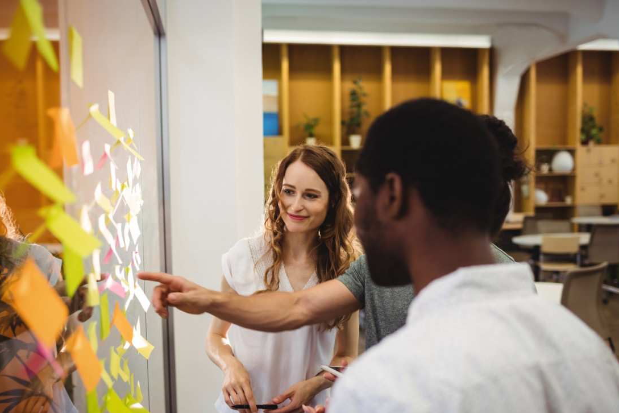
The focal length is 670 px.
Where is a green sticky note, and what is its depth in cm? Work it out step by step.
Pixel: (40, 174)
Opposite edges: (12, 147), (69, 202)
Apparent size = sqrt((69 - 12)**2 + (202 - 147)**2) = 79 px
Actual size ~ 7.6 cm
Distance from the camera = focal length * actual size / apparent size = 670 * 7.6 / 79 = 64.5 cm
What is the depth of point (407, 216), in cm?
75.0
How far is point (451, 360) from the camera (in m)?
0.66
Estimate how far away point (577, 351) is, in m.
0.70
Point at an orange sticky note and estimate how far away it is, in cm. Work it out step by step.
Pixel: (37, 303)
Opposite edges: (20, 270), (55, 338)
Apparent size = sqrt((55 - 20)**2 + (338 - 270)**2) = 76 px
Actual size ~ 7.4 cm
Distance from the camera = focal length * actual size / apparent size = 670 * 7.4 / 76 = 65.2 cm
